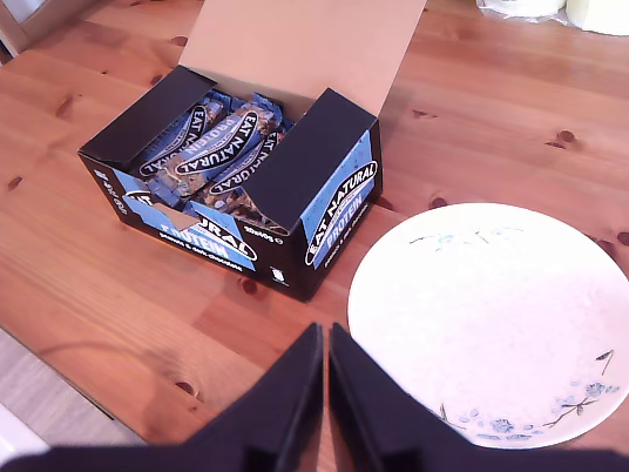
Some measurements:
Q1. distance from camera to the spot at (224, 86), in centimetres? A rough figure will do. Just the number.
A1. 53

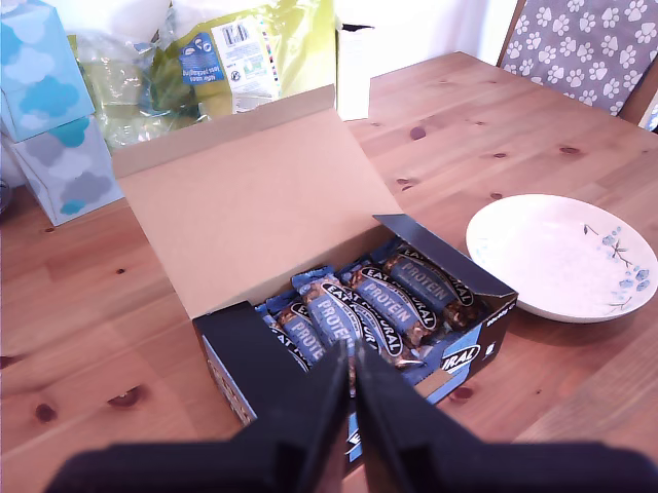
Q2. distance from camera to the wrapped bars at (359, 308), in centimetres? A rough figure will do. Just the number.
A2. 41

